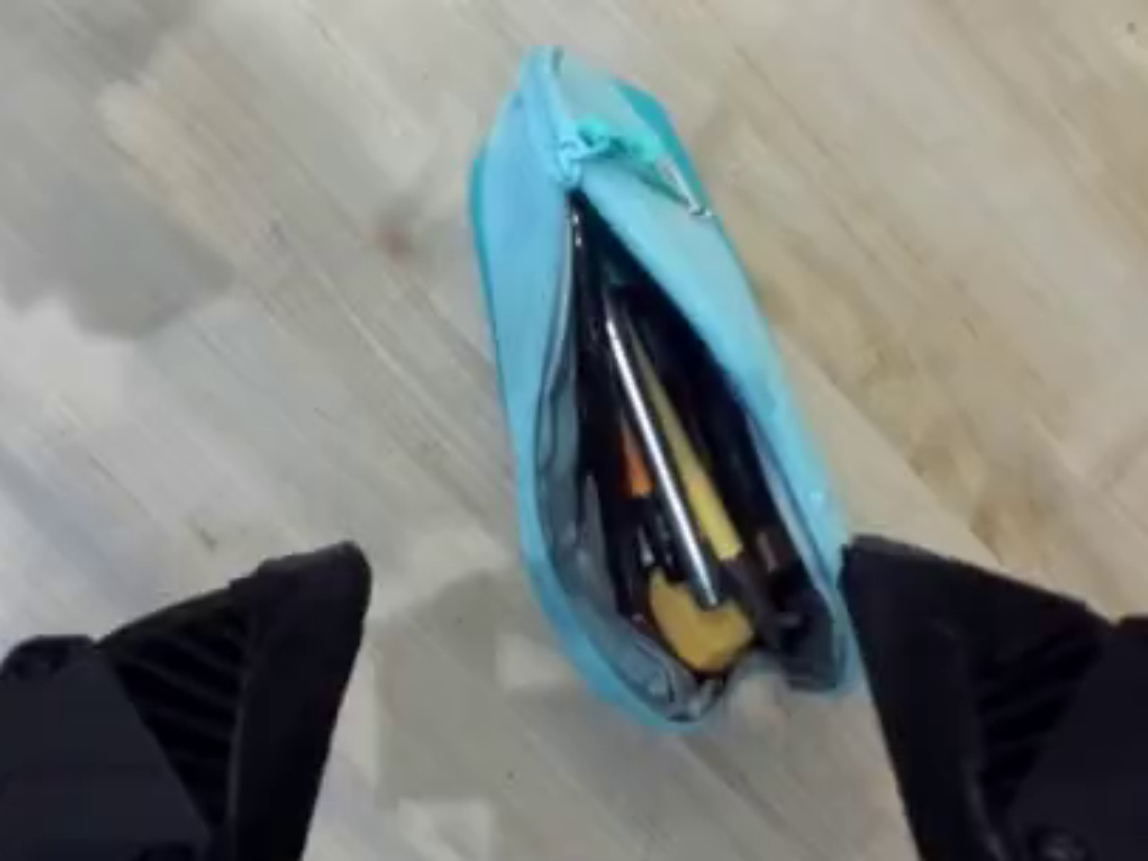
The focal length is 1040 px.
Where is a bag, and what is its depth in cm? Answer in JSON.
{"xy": [582, 145], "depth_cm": 29.5}
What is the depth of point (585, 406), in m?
0.354
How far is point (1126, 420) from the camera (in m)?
0.413
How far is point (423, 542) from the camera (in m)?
0.386
